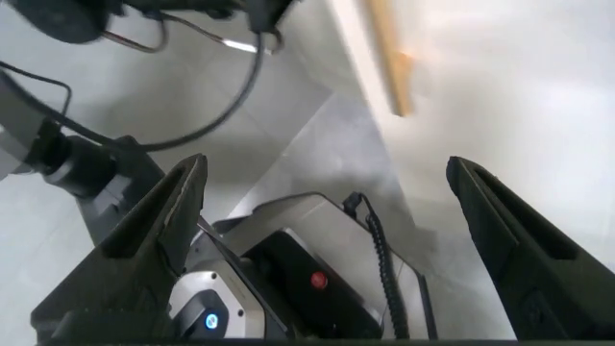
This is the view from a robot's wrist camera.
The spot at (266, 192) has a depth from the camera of 1.008 m.
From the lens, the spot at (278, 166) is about 1.016 m away.
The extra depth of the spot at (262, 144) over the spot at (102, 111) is 0.302 m.
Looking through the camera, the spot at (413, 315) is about 0.593 m away.
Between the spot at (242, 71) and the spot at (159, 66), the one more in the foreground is the spot at (159, 66).
